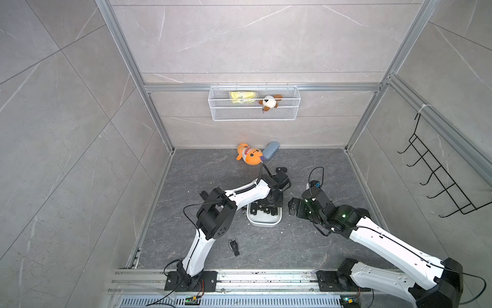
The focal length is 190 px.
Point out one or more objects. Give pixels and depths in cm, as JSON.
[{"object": "brown white plush dog", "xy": [269, 102], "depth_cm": 87.2}, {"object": "black silver key front", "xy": [233, 244], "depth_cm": 83.4}, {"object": "yellow item in basket", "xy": [236, 97], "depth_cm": 85.5}, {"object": "blue grey pouch", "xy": [271, 147], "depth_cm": 120.1}, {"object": "orange plush toy", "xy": [253, 156], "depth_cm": 107.2}, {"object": "aluminium base rail", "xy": [268, 289], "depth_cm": 74.3}]
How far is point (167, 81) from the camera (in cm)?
93.4
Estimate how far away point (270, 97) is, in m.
0.88
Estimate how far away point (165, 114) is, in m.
1.08
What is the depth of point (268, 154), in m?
1.16
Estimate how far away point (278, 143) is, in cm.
124.1
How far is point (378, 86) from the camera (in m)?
0.94
